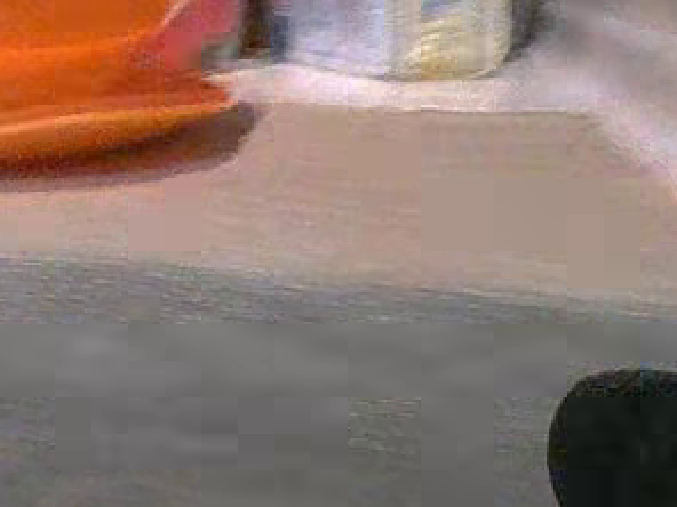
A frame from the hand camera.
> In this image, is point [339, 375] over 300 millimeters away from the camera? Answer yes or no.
no
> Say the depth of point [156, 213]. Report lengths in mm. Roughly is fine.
approximately 238 millimeters
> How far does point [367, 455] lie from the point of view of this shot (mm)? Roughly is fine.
approximately 203 millimeters
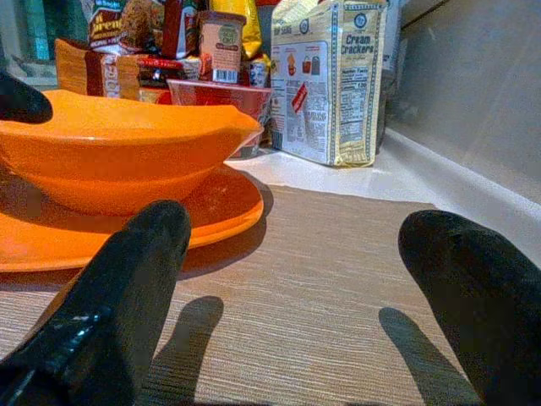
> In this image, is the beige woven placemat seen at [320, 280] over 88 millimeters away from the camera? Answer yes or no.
yes
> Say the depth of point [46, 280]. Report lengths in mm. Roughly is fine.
approximately 136 millimeters
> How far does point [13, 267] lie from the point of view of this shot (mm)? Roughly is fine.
approximately 120 millimeters
